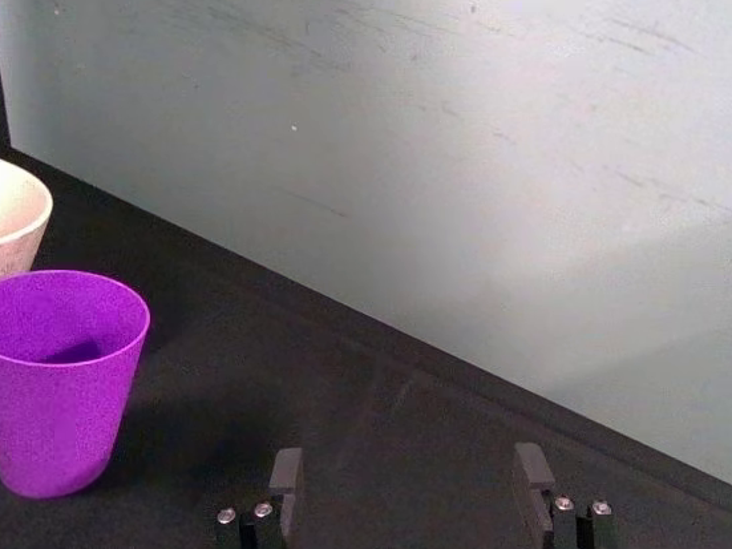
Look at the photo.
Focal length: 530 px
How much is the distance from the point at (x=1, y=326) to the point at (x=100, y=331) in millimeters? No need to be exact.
38 millimeters

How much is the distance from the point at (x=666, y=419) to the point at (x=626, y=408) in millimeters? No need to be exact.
51 millimeters

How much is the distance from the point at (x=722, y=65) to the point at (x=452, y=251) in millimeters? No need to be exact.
359 millimeters

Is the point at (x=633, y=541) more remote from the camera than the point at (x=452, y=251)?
No

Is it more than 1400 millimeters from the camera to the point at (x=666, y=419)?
No

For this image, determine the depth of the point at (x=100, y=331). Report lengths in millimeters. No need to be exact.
245 millimeters

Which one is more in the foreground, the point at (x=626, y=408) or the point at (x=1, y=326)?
The point at (x=1, y=326)

